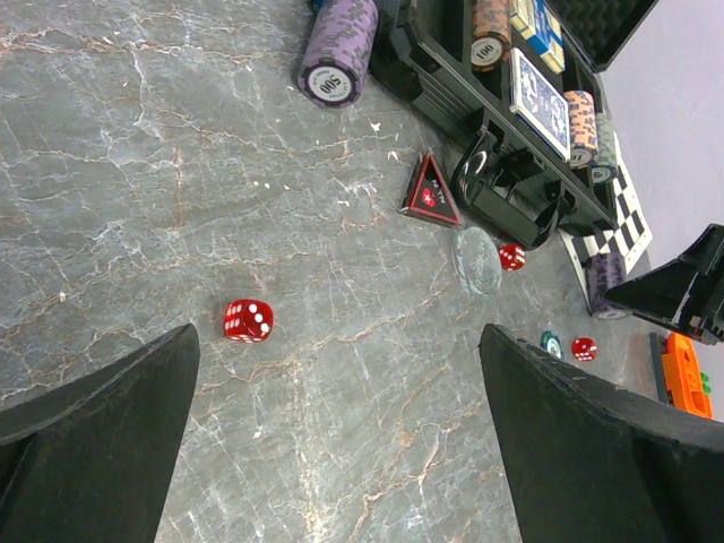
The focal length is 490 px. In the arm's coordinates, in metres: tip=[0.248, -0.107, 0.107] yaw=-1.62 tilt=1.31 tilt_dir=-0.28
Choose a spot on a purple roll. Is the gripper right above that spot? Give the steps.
Purple roll: pixel (332, 72)
Where the gripper would land: (193, 371)
Error right in the image ≈ 0.054 m
Error up in the image ≈ 0.178 m
Image right, in the arm's axes = (cos(yaw), sin(yaw)) = (cos(-1.62), sin(-1.62)) = (-0.049, -0.999)
Image up, in the arm's axes = (-sin(yaw), cos(yaw)) = (0.999, -0.049)
Move = error right × image right + error up × image up = 0.054 × (-0.049, -0.999) + 0.178 × (0.999, -0.049) = (0.175, -0.063) m
Target = tip + move = (0.248, -0.107) + (0.175, -0.063) = (0.423, -0.170) m
Distance to move = √(0.175² + (-0.063)²) = 0.186 m
Lined up (within 0.02 m)? 0.186 ≥ 0.02, so no
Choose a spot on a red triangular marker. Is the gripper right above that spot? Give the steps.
Red triangular marker: pixel (428, 206)
Where the gripper would land: (193, 371)
Error right in the image ≈ 0.166 m
Error up in the image ≈ 0.134 m
Image right, in the arm's axes = (cos(yaw), sin(yaw)) = (cos(-1.62), sin(-1.62)) = (-0.049, -0.999)
Image up, in the arm's axes = (-sin(yaw), cos(yaw)) = (0.999, -0.049)
Move = error right × image right + error up × image up = 0.166 × (-0.049, -0.999) + 0.134 × (0.999, -0.049) = (0.126, -0.172) m
Target = tip + move = (0.248, -0.107) + (0.126, -0.172) = (0.374, -0.279) m
Distance to move = √(0.126² + (-0.172)²) = 0.213 m
Lined up (within 0.02 m)? 0.213 ≥ 0.02, so no
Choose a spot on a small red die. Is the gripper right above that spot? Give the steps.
Small red die: pixel (511, 251)
Where the gripper would land: (193, 371)
Error right in the image ≈ 0.275 m
Error up in the image ≈ 0.127 m
Image right, in the arm's axes = (cos(yaw), sin(yaw)) = (cos(-1.62), sin(-1.62)) = (-0.049, -0.999)
Image up, in the arm's axes = (-sin(yaw), cos(yaw)) = (0.999, -0.049)
Move = error right × image right + error up × image up = 0.275 × (-0.049, -0.999) + 0.127 × (0.999, -0.049) = (0.113, -0.281) m
Target = tip + move = (0.248, -0.107) + (0.113, -0.281) = (0.361, -0.388) m
Distance to move = √(0.113² + (-0.281)²) = 0.303 m
Lined up (within 0.02 m)? 0.303 ≥ 0.02, so no
